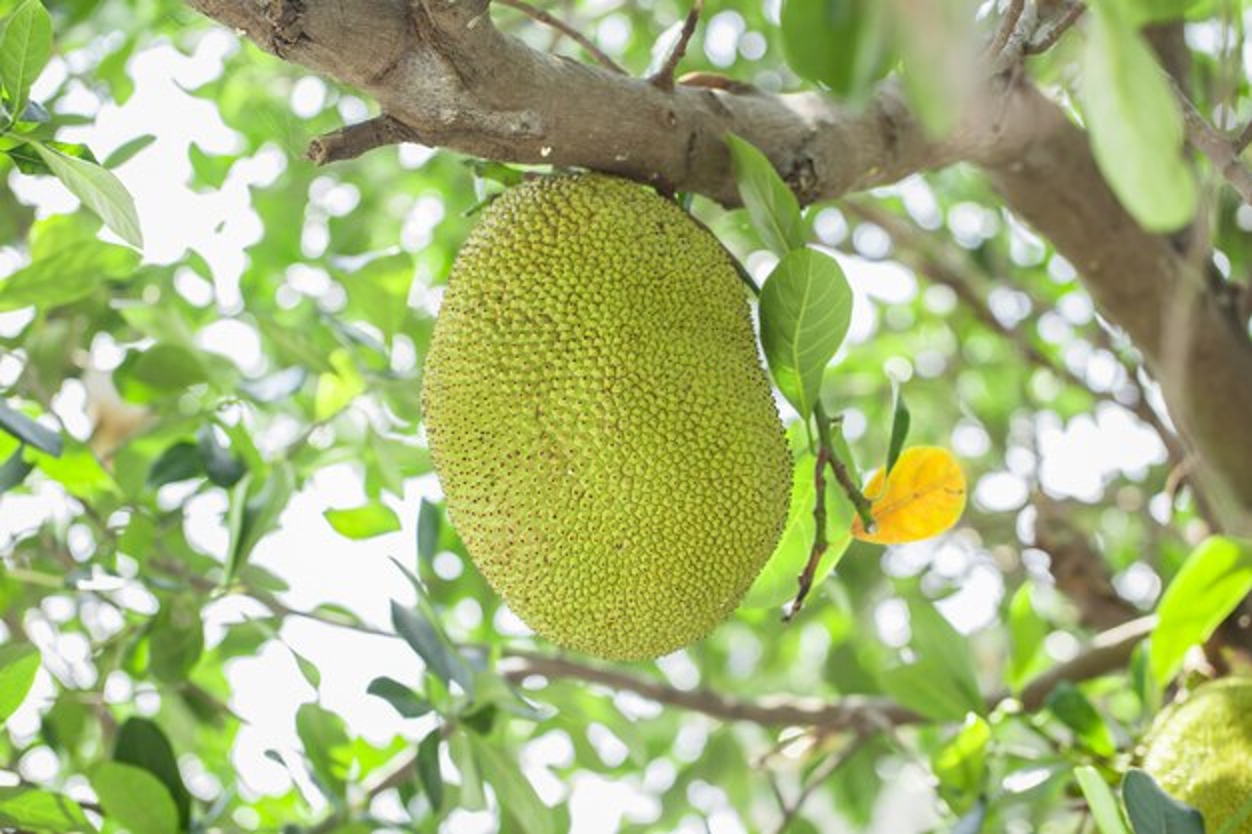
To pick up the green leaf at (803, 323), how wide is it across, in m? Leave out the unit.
0.06

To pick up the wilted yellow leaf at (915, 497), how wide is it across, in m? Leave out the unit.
0.06

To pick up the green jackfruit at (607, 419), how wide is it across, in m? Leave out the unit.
0.24

